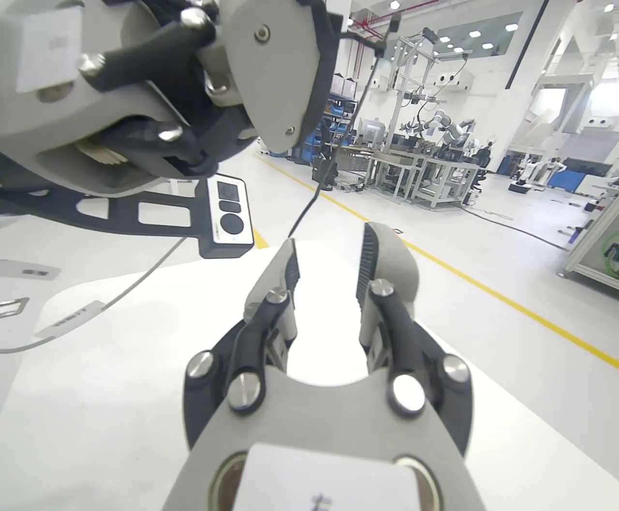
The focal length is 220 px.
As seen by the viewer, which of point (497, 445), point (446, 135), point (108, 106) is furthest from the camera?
point (446, 135)

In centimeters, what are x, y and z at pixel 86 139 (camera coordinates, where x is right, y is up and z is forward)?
(-10.1, 4.2, 9.0)

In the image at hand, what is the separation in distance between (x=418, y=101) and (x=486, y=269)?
3.36 m

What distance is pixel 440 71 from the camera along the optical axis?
253.92 inches

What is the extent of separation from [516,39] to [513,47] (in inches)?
6.27

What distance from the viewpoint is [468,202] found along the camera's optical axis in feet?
15.26

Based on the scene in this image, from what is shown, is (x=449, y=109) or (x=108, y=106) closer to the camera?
(x=108, y=106)

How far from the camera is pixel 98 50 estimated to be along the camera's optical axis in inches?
3.42

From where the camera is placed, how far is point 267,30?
8.7 centimetres

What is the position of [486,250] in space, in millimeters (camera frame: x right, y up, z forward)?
(1957, -141, 2657)

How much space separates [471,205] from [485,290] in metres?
3.33

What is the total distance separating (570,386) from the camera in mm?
1177

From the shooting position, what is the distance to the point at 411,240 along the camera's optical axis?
256.7 centimetres

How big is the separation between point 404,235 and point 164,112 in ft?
9.04

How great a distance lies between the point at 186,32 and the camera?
84mm

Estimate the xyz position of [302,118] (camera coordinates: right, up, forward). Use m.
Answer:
(-0.014, 0.062, 0.111)

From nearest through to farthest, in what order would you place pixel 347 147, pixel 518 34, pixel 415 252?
pixel 415 252 → pixel 347 147 → pixel 518 34

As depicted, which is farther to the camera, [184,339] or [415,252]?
[415,252]

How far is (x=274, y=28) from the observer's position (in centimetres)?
8.7

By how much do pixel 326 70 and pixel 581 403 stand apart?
1.88 metres

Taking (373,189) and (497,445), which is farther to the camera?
(373,189)

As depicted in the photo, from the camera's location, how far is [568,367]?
1293 millimetres

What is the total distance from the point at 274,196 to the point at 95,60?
3159mm
